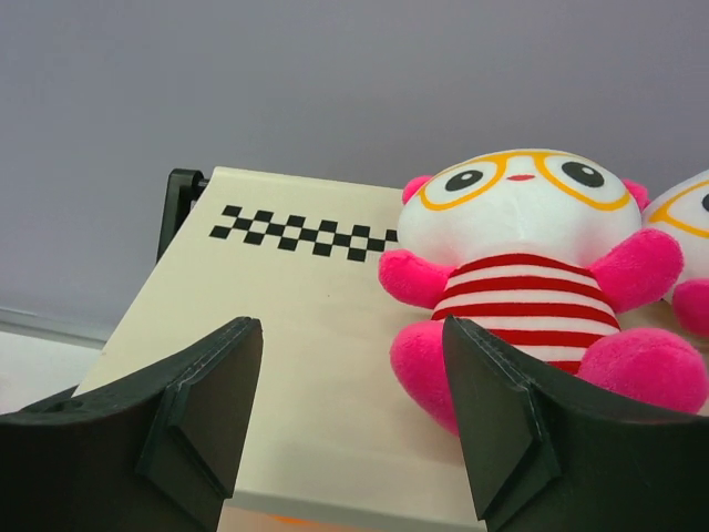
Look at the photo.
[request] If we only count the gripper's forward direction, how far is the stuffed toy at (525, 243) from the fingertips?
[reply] 60 millimetres.
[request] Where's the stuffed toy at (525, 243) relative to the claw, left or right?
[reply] Right.
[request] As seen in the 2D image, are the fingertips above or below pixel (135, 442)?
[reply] Above.
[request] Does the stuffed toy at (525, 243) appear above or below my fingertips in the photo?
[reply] Above.
